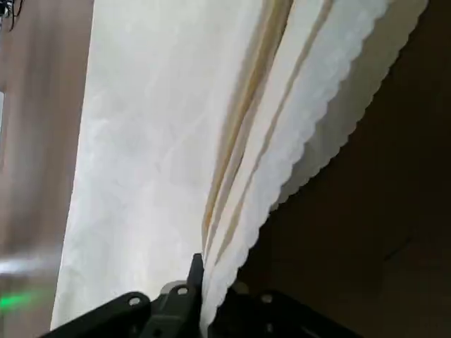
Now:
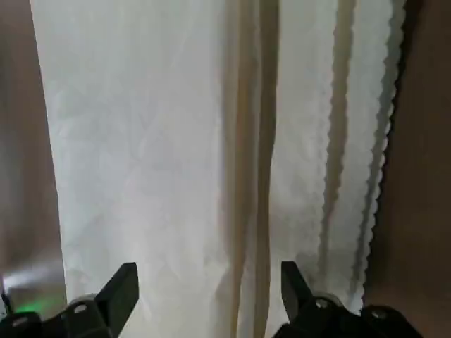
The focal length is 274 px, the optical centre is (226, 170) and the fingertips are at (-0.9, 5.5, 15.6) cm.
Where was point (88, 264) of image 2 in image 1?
[87, 263]
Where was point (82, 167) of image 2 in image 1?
[104, 168]
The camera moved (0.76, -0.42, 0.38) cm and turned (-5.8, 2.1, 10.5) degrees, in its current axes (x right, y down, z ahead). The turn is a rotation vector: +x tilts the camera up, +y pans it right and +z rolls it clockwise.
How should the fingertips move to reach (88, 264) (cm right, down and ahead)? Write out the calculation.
Match in image 1: (87, 263)
Lens distortion: small
Corrected for the turn = (87, 263) rotated by (5.8, -2.1, -10.5) degrees = (96, 259)
Disparity in x = 96 − 88 = 8 px, too small to triangulate
Estimated depth ≈ 34.5 cm
Right of the camera ≈ -17.6 cm
Down from the camera ≈ 12.0 cm
Offset = (right, down, depth) − fingertips = (-17.6, 12.0, 34.5) − (-0.9, 5.5, 15.6) = (-16.7, 6.5, 18.9) cm
Would the fingertips close on that exact spot? no
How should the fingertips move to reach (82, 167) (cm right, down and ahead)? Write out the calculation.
Match in image 1: (104, 168)
Lens distortion: small
Corrected for the turn = (104, 168) rotated by (5.8, -2.1, -10.5) degrees = (91, 164)
Disparity in x = 91 − 82 = 9 px, too small to triangulate
Estimated depth ≈ 31.8 cm
Right of the camera = (x − centre x) × depth ÷ focal length = (82 − 226) × 31.8 ÷ 274 = -16.7 cm
Down from the camera = (y − centre y) × depth ÷ focal length = (167 − 170) × 31.8 ÷ 274 = -0.3 cm
Offset = (right, down, depth) − fingertips = (-16.7, -0.3, 31.8) − (-0.9, 5.5, 15.6) = (-15.8, -5.8, 16.2) cm
Would the fingertips close on that exact spot? no
